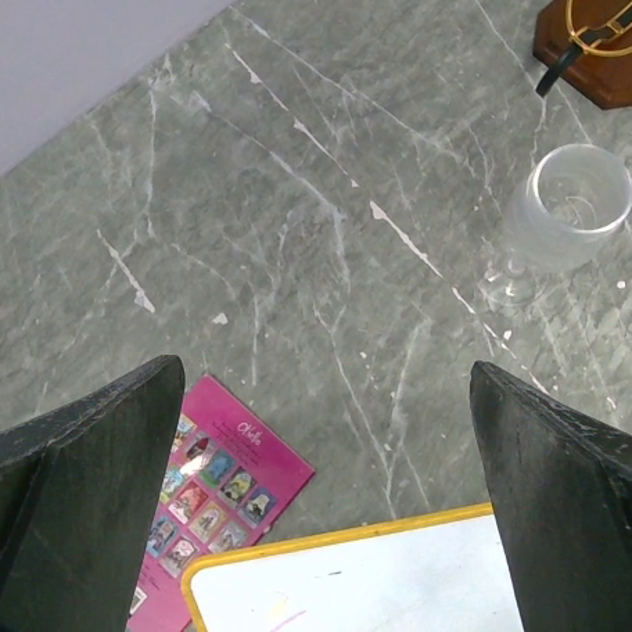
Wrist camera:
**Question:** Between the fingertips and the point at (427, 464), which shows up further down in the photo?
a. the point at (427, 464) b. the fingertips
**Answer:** a

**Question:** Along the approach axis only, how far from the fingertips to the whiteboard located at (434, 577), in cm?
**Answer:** 0.6 cm

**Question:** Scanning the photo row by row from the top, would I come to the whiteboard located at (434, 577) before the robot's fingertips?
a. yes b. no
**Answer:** b

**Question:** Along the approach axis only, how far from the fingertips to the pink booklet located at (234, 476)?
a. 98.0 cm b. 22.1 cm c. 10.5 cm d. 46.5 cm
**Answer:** c

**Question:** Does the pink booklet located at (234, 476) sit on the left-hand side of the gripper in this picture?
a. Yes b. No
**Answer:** a

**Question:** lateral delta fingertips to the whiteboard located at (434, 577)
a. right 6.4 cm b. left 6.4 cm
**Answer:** a

